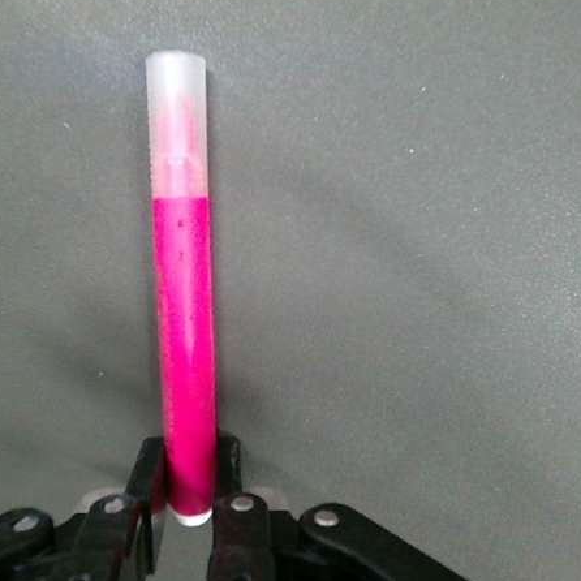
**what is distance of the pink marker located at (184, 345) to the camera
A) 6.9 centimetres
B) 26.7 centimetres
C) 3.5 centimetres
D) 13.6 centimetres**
D)

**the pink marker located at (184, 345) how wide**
1.5 centimetres

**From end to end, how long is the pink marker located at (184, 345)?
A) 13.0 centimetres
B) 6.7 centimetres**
A)

